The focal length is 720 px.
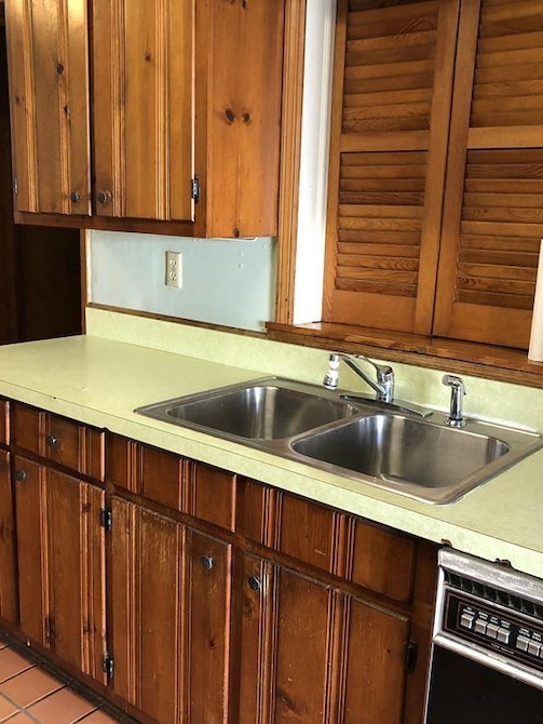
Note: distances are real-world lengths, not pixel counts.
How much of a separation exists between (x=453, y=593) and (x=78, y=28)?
5.86 ft

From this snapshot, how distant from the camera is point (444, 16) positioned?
1837 millimetres

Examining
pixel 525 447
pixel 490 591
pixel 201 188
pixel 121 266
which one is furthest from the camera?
pixel 121 266

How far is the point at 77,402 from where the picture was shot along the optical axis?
1.81 m

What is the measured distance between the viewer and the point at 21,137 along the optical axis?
2.29 metres

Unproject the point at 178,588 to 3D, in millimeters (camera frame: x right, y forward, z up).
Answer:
(-216, 1672, -527)

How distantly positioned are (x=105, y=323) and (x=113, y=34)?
1048 mm

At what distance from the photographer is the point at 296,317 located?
2.15m

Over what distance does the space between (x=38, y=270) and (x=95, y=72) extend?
330cm

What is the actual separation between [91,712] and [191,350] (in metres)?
1.12

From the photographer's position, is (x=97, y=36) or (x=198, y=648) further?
(x=97, y=36)

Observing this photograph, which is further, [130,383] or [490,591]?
[130,383]

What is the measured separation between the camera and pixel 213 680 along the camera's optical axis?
1.64 meters

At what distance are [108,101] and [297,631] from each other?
1.48 m

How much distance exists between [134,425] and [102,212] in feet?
2.46

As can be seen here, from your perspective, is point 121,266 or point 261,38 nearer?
point 261,38

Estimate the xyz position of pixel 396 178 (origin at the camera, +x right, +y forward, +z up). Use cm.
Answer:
(35, 201, 51)

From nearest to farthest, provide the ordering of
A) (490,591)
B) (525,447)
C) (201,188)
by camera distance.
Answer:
(490,591) → (525,447) → (201,188)

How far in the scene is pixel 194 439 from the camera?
61.7 inches

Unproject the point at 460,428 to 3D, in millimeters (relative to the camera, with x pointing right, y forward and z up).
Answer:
(445, 1705, -157)

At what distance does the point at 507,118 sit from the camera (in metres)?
1.79

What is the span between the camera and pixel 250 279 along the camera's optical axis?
223 centimetres

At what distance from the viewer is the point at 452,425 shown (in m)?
1.72
